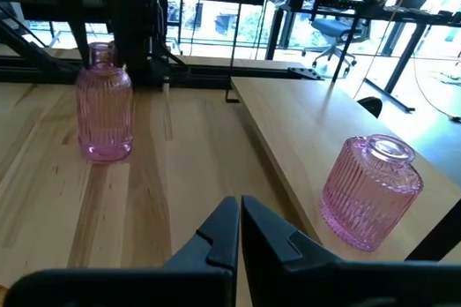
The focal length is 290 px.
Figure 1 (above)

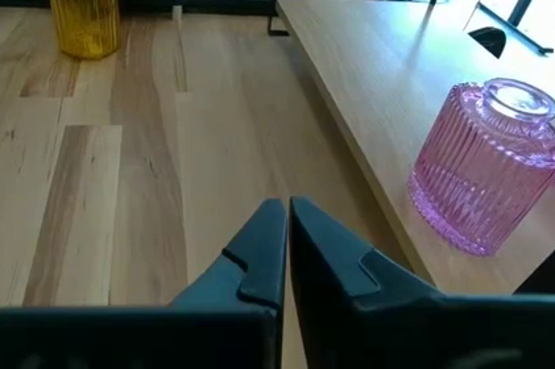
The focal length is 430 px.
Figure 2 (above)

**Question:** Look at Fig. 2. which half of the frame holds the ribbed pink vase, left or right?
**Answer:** Right

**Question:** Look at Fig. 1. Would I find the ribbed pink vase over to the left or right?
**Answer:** Right

